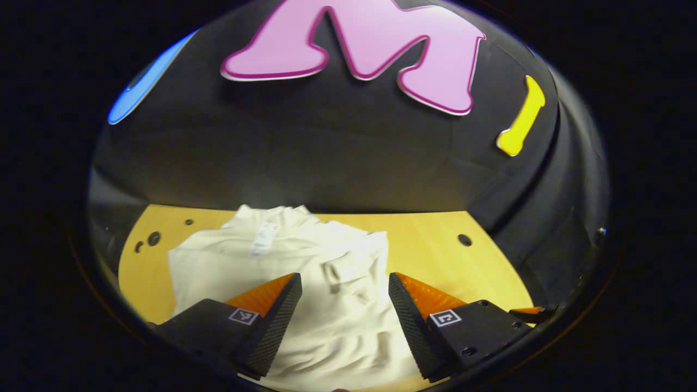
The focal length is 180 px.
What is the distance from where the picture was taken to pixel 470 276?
0.954 ft

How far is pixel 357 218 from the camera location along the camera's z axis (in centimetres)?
42.4

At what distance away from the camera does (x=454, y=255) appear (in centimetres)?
35.8

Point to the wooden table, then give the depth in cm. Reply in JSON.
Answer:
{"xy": [435, 245], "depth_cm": 38.5}

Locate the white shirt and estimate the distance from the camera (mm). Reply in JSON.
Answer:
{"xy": [305, 272], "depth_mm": 284}

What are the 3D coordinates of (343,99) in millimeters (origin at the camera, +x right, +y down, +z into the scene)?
(-5, -140, 180)

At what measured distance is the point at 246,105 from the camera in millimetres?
161

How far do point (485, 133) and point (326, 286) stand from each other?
1.424 feet

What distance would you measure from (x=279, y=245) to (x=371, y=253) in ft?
0.614

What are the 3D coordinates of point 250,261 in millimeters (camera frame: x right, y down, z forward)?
(-185, 132, 277)

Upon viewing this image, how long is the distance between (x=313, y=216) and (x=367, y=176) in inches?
6.68

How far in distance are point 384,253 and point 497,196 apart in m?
0.450

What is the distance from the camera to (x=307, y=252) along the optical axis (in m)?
0.322

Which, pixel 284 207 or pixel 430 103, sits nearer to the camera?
pixel 430 103

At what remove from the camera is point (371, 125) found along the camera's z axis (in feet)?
0.706

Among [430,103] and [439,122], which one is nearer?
[430,103]

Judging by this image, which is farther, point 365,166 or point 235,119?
point 365,166

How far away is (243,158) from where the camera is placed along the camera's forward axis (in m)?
0.230

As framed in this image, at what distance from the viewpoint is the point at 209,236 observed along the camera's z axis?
28.4cm
